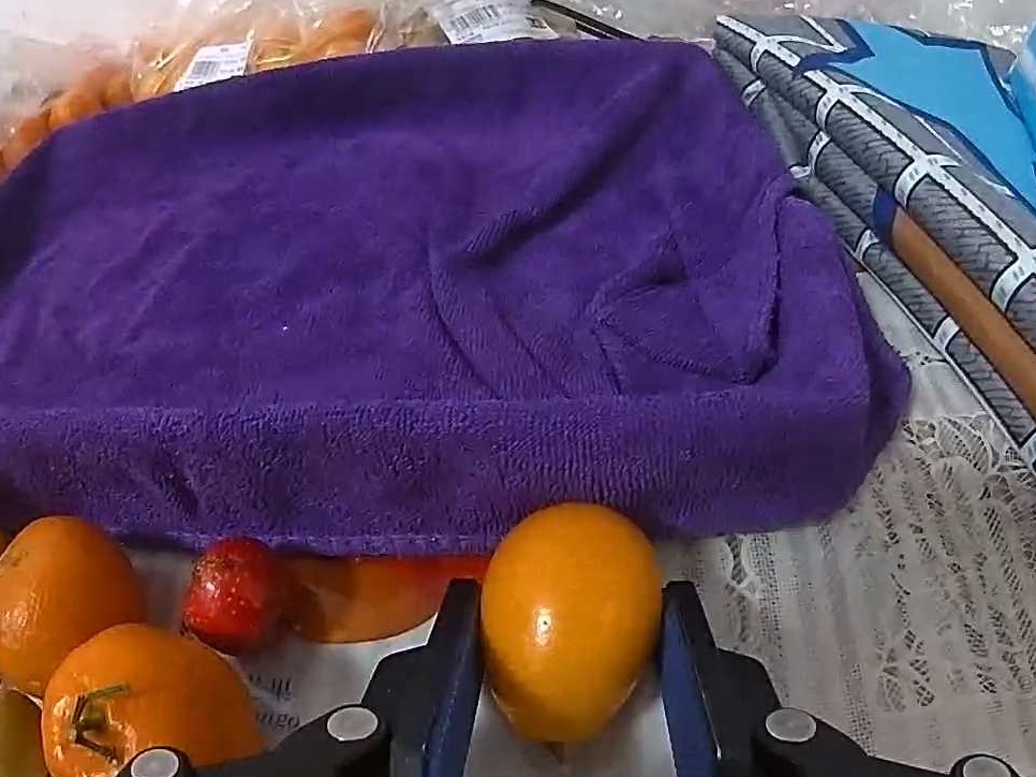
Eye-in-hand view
Check the length of the single orange. In centimeters, please.
4.1
Can I get the width of the single orange? In centimeters, please.
2.9
How far is the small red fruit from where the picture was taken? In centimeters, please.
11.1
